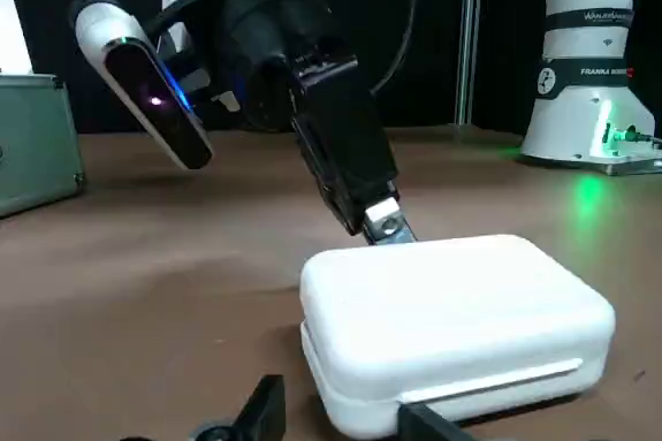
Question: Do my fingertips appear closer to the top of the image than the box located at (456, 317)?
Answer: no

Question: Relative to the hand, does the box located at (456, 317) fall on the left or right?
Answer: right

